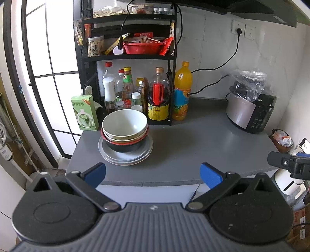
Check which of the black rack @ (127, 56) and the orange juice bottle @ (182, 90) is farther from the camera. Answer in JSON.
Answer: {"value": "orange juice bottle"}
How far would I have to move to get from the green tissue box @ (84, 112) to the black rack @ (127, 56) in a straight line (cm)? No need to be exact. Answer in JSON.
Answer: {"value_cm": 30}
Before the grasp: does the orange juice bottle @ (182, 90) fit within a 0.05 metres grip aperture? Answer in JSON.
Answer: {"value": false}
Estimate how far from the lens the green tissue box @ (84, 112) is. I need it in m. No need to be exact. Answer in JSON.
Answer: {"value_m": 0.58}
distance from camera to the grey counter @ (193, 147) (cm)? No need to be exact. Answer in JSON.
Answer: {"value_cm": 58}
